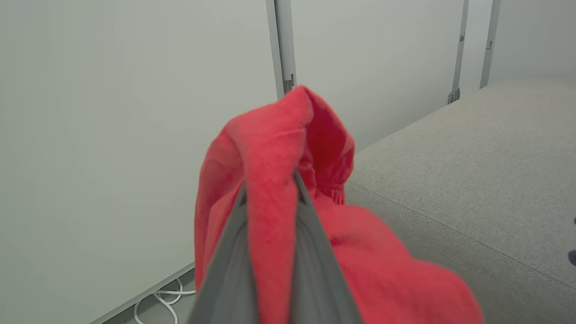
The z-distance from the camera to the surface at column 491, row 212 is 0.41 metres.
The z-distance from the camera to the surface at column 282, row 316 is 0.06 metres.
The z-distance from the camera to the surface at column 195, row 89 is 0.61 metres.
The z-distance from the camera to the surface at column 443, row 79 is 1.35 metres.
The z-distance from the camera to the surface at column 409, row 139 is 0.65 metres.
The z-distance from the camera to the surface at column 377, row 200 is 0.51 metres.
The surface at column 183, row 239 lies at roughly 0.71 metres from the camera.
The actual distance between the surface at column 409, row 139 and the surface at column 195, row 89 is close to 0.51 metres.
